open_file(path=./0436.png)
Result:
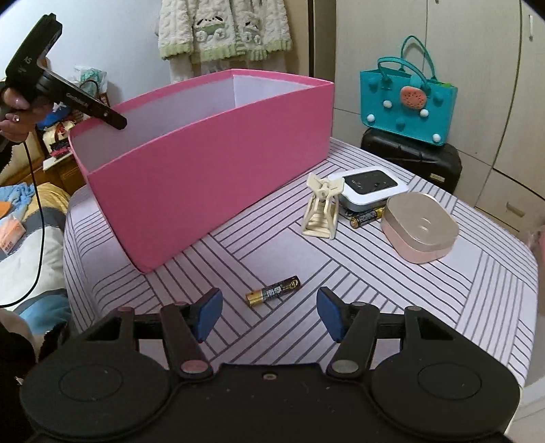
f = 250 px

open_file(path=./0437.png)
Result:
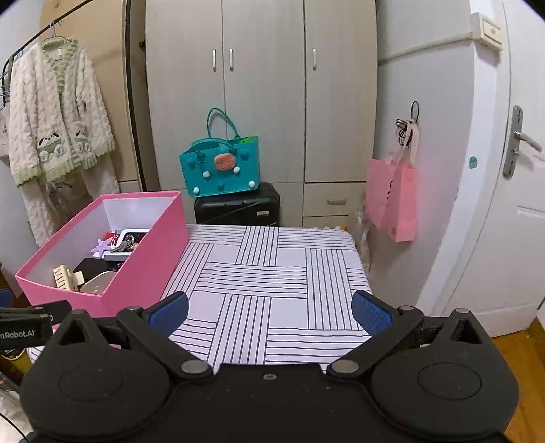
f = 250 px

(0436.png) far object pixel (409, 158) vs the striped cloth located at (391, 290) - pixel (409, 158)
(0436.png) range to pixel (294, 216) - 26.7 centimetres
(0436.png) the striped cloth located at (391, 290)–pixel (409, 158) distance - 67.8 centimetres
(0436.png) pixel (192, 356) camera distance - 5.9 centimetres
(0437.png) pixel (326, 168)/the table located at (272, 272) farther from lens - pixel (326, 168)
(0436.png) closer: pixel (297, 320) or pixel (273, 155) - pixel (297, 320)
